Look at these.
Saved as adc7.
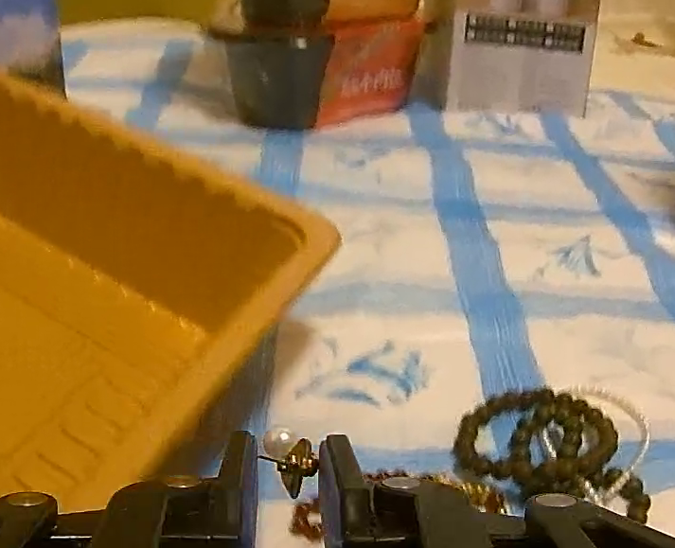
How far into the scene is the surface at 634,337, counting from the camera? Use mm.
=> about 328 mm
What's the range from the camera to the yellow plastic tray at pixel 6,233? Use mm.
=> about 315 mm
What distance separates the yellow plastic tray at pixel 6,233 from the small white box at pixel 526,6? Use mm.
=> about 454 mm
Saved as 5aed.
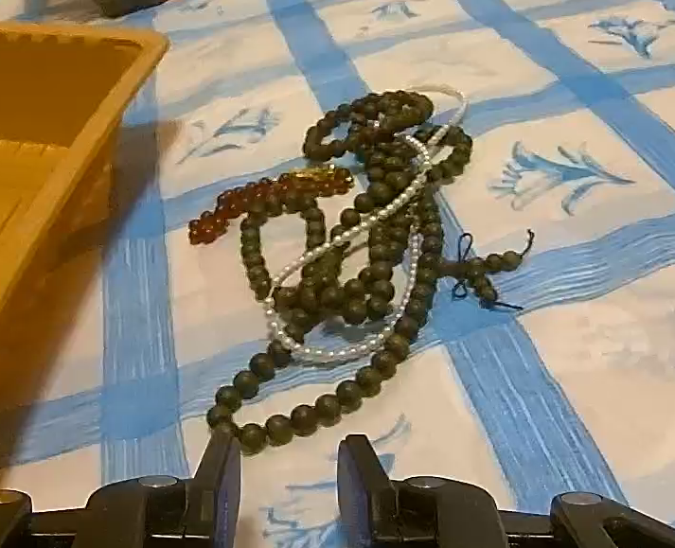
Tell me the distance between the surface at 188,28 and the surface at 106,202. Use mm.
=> about 225 mm
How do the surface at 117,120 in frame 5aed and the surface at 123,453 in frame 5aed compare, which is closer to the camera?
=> the surface at 123,453 in frame 5aed
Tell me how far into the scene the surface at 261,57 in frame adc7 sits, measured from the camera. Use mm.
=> about 519 mm
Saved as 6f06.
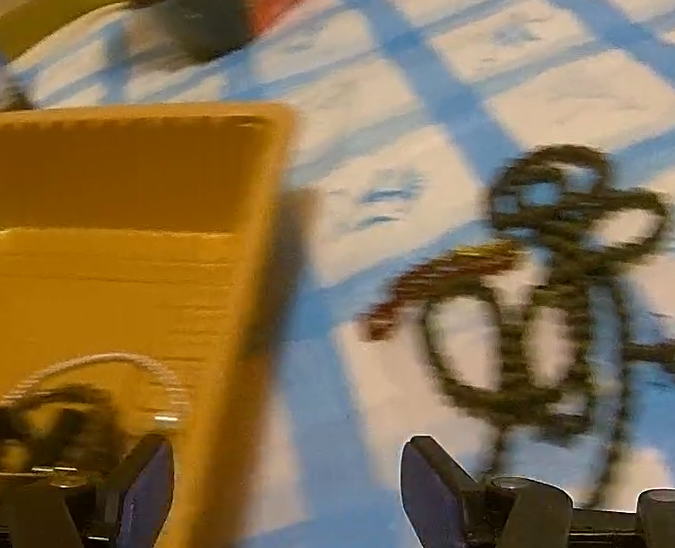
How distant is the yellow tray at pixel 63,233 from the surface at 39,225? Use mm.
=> about 16 mm
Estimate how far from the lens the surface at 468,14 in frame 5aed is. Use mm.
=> about 426 mm
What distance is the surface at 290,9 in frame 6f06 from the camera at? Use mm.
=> about 599 mm
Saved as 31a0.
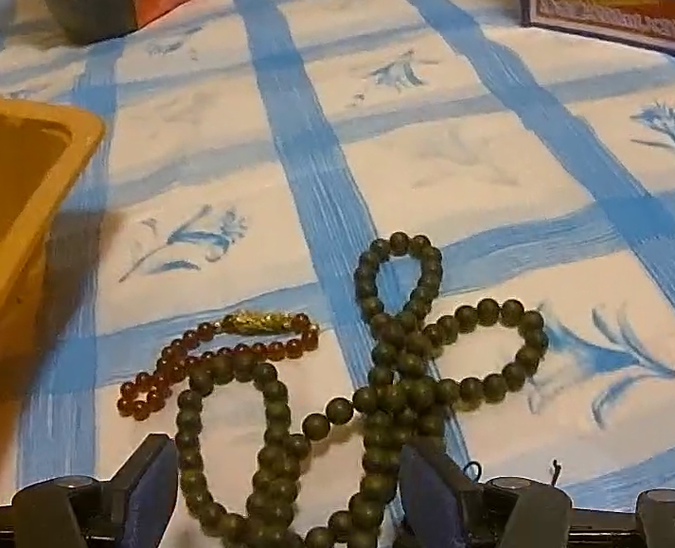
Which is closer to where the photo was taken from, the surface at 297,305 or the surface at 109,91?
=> the surface at 297,305
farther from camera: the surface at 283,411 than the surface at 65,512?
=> yep
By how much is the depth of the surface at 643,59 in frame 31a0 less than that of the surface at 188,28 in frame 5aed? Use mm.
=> 127 mm
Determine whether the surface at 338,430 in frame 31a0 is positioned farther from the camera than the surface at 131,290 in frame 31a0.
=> nope
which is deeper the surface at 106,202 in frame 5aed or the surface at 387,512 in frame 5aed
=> the surface at 106,202 in frame 5aed
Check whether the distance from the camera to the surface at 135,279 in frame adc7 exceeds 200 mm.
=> yep
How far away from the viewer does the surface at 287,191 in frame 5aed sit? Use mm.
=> about 302 mm
